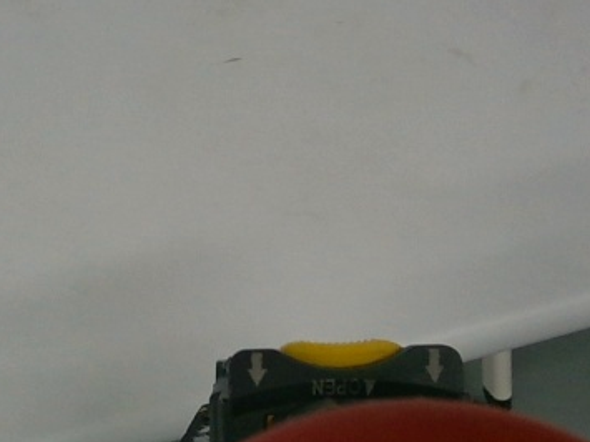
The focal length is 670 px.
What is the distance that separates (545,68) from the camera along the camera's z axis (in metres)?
0.305

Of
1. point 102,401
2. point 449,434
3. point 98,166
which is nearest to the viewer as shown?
point 449,434

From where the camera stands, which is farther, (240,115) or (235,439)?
(240,115)

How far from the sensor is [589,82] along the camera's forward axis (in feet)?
0.997

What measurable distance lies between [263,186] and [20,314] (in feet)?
0.343

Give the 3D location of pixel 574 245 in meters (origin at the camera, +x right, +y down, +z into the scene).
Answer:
(0.110, 0.010, 0.271)

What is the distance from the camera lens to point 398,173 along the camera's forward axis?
0.278m

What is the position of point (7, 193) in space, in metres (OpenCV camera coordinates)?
(-0.113, -0.011, 0.259)

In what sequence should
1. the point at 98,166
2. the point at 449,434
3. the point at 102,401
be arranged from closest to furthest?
the point at 449,434 < the point at 102,401 < the point at 98,166

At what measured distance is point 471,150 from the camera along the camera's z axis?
0.934ft

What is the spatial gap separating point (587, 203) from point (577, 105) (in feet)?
0.153

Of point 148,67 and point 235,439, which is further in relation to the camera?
point 148,67

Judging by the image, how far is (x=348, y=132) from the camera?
0.284 meters

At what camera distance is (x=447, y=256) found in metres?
0.265

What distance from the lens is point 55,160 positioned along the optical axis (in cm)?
26.8

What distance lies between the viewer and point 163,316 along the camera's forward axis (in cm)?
24.5

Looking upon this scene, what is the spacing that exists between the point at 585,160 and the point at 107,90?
20.1 cm

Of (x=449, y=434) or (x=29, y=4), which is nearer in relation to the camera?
(x=449, y=434)

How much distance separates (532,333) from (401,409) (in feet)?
0.664

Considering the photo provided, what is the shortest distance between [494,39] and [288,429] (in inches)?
10.71

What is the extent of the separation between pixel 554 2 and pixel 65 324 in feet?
0.844

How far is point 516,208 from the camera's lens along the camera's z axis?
0.275 meters

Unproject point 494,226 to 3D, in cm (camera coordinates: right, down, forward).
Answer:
(7.9, 0.3, 27.1)
